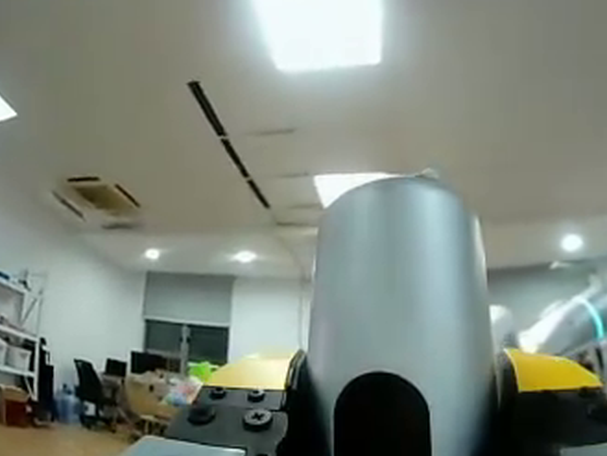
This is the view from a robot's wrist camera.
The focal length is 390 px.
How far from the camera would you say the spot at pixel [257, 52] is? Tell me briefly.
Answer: The distance between the lens and the spot at pixel [257, 52] is 203 centimetres.
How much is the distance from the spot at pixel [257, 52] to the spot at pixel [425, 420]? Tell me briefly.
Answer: Straight-line distance, the spot at pixel [257, 52] to the spot at pixel [425, 420]: 222 centimetres.
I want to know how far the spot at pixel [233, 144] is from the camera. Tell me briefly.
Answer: The spot at pixel [233, 144] is at a depth of 288 centimetres.
